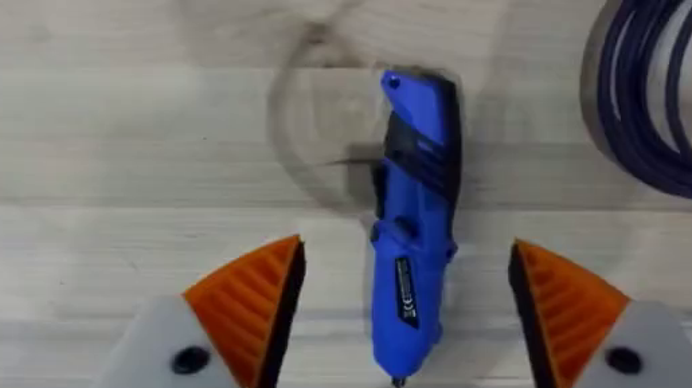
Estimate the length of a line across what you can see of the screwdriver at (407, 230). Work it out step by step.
Real span ≈ 5.1 cm
Opposite edges: (371, 228), (452, 234)
Apparent span = √((452 − 371)² + (234 − 228)²) = 81 px
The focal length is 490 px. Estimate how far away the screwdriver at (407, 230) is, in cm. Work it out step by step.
Depth = focal length × real span ÷ apparent span = 490 × 5.1 ÷ 81 = 30.9 cm
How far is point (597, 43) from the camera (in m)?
0.300
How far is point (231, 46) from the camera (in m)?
0.303
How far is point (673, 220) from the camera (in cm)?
33.9
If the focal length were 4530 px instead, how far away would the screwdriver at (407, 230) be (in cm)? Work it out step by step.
Depth = focal length × real span ÷ apparent span = 4530 × 5.1 ÷ 81 = 285.2 cm
